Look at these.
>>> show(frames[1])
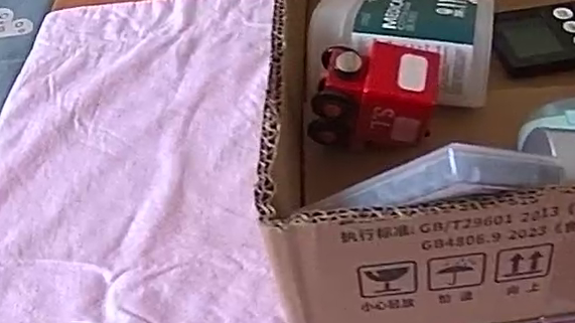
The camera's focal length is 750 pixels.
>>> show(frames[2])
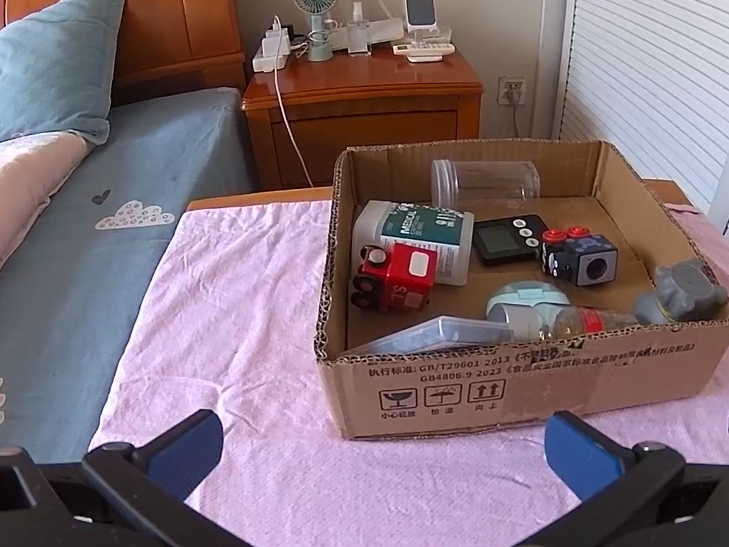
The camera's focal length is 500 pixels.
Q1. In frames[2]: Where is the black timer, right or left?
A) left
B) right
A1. B

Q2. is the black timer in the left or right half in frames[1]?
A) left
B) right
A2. B

